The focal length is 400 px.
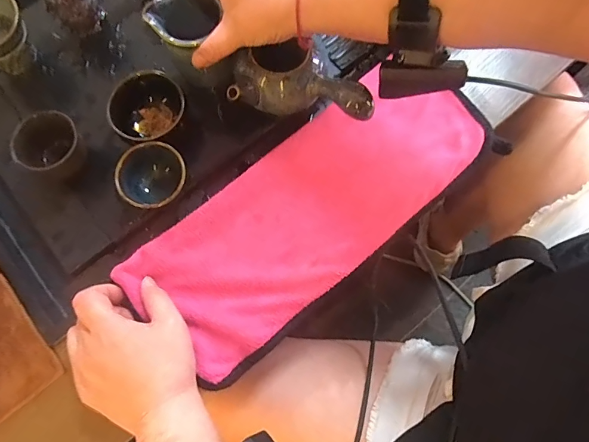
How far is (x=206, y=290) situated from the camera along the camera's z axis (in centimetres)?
35.5

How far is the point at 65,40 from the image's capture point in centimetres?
44.2

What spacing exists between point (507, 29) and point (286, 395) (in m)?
0.361

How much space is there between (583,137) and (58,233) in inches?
23.34

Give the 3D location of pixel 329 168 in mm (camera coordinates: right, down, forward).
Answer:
(34, -51, 379)

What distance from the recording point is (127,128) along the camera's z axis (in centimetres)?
40.2

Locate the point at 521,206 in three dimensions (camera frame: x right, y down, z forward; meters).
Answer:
(0.287, -0.018, 0.501)

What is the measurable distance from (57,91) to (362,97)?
33.1 centimetres

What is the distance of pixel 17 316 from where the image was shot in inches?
14.10

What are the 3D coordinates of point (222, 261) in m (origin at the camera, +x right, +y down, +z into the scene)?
(-0.066, 0.037, 0.362)

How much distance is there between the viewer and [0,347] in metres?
0.350

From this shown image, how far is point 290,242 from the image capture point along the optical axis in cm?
36.9

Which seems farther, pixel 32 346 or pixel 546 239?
pixel 546 239

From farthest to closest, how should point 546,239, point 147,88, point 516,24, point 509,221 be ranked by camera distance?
point 509,221 > point 546,239 > point 147,88 > point 516,24

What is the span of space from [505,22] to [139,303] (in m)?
0.350

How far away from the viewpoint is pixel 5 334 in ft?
1.160

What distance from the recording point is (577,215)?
448 mm

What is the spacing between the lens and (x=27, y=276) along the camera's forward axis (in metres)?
0.382

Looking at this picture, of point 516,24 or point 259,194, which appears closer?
point 516,24

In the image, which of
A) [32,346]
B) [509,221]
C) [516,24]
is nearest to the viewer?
[516,24]

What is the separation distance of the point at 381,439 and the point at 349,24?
1.203 feet

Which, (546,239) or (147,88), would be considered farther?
(546,239)

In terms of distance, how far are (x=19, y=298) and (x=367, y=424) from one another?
351 millimetres
